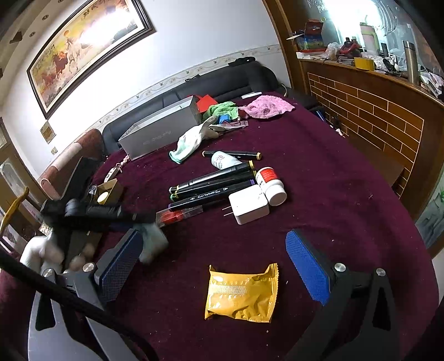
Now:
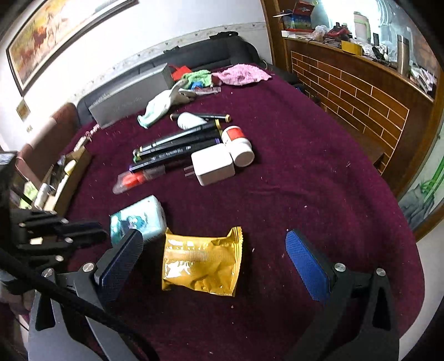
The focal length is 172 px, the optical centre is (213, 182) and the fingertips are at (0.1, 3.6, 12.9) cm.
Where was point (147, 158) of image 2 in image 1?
[186, 198]
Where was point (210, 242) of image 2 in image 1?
[251, 278]
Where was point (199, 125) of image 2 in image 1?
[233, 166]
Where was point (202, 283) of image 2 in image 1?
[242, 312]
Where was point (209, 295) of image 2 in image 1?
[248, 322]
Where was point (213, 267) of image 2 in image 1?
[253, 299]
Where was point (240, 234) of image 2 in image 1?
[276, 270]
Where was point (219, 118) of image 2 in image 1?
[251, 156]
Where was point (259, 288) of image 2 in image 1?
[291, 315]
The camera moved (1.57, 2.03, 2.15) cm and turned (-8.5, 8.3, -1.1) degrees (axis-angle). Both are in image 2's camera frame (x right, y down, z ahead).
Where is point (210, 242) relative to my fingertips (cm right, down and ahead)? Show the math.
In image 1: (251, 278)
Lens distortion: too large to triangulate
Estimated depth ≈ 14.5 cm
Right of the camera ≈ -0.2 cm
Down from the camera ≈ 5.3 cm
From the fingertips = (right, down, depth) - fingertips = (-0.2, 5.3, 14.5) - (0.1, 3.6, 12.9) = (-0.3, 1.7, 1.6) cm
Between the fingers? no
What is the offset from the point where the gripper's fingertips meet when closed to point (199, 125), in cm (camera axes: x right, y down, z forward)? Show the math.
In image 1: (233, 166)
Lens distortion: too large to triangulate
Estimated depth ≈ 25.3 cm
Right of the camera ≈ -2.2 cm
Down from the camera ≈ -8.7 cm
From the fingertips = (right, down, depth) - fingertips = (-2.2, -8.7, 25.3) - (0.1, 3.6, 12.9) = (-2.3, -12.3, 12.4) cm
Between the fingers? no
